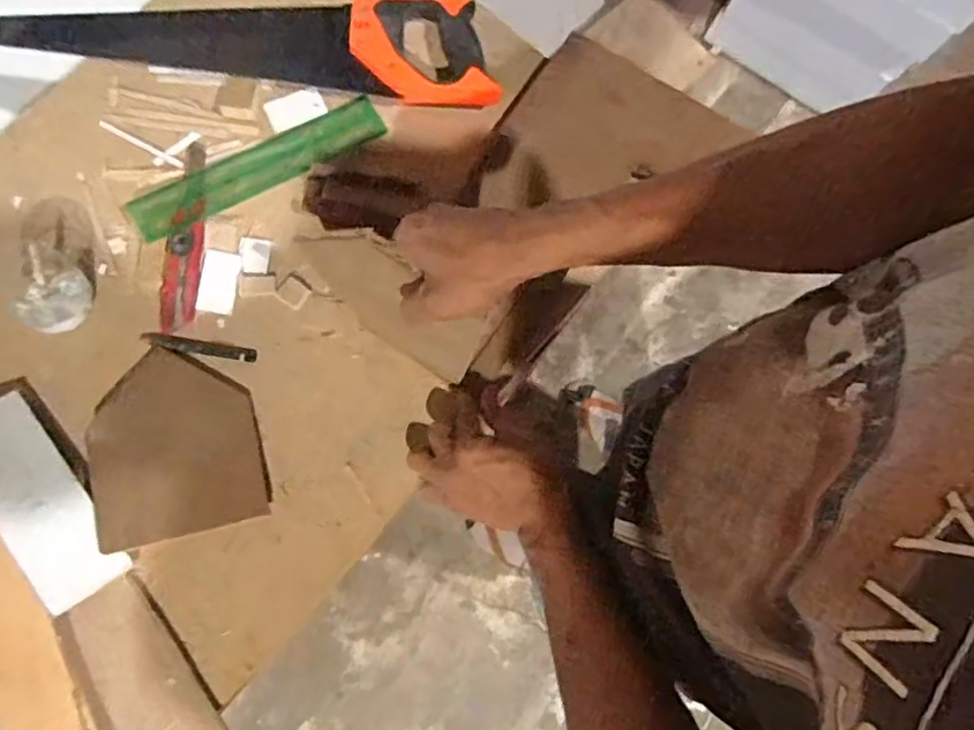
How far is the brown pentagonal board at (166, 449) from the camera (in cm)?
56.9
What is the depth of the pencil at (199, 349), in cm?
60.2
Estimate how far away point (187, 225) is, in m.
0.612
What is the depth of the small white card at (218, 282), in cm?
60.5
